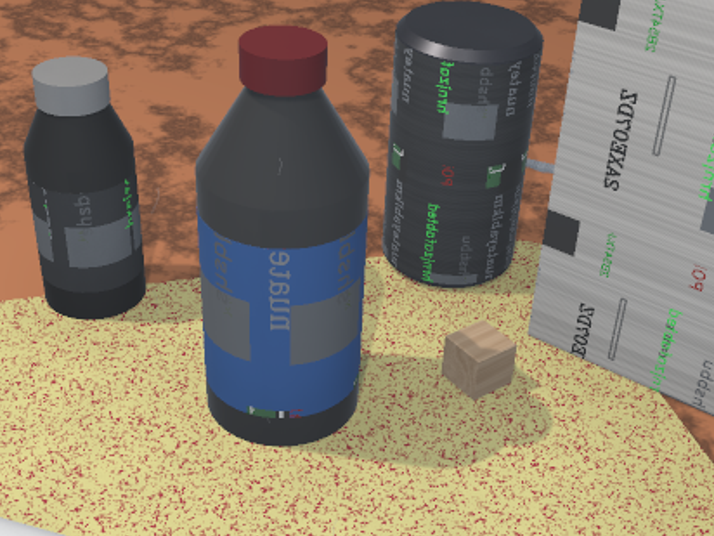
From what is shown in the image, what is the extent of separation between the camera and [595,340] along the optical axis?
0.48 meters

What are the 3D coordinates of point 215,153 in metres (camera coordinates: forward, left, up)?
(0.387, 0.049, 0.040)

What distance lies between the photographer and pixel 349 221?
0.39m

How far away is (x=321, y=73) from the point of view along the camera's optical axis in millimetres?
375

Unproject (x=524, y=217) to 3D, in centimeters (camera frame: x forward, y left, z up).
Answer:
(59.3, -9.0, 2.7)

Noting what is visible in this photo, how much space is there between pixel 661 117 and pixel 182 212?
266mm

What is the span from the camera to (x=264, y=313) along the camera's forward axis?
401 mm

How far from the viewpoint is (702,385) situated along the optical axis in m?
0.46

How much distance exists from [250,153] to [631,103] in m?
0.15

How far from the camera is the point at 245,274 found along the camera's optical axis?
1.293ft

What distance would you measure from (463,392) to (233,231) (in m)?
0.14

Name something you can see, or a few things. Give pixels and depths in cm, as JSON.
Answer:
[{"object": "block", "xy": [479, 359], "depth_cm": 45.3}, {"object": "bottle", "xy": [84, 193], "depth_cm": 46.6}, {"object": "can", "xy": [458, 141], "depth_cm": 48.6}]

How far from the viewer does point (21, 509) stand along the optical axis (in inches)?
15.94

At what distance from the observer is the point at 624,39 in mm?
412

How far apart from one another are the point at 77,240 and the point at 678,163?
0.824 feet
